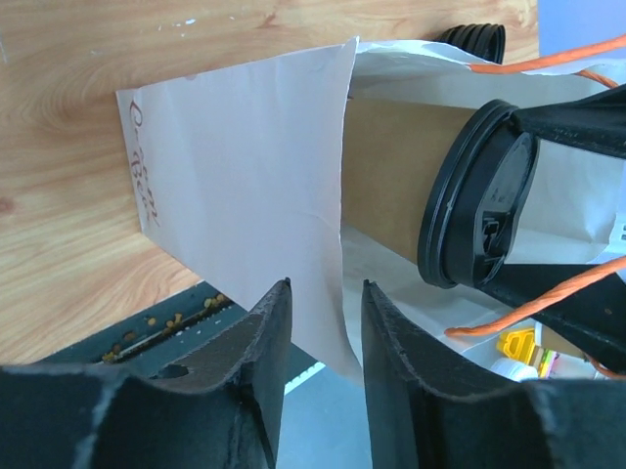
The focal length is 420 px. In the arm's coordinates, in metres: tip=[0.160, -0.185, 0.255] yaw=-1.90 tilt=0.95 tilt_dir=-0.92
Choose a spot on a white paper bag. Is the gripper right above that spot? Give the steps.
White paper bag: pixel (235, 127)
Going straight down, the gripper lands at: (278, 271)
Error right in the image ≈ -0.009 m
Error up in the image ≈ 0.058 m
Image right, in the arm's axes = (cos(yaw), sin(yaw)) = (cos(-1.90), sin(-1.90)) = (-0.323, -0.946)
Image up, in the arm's axes = (-sin(yaw), cos(yaw)) = (0.946, -0.323)
Move = error right × image right + error up × image up = -0.009 × (-0.323, -0.946) + 0.058 × (0.946, -0.323) = (0.058, -0.010) m
New position = tip + move = (0.160, -0.185) + (0.058, -0.010) = (0.218, -0.195) m
Length of the move = √(0.058² + (-0.010)²) = 0.059 m
Lined up (within 0.02 m)? 0.059 ≥ 0.02, so no
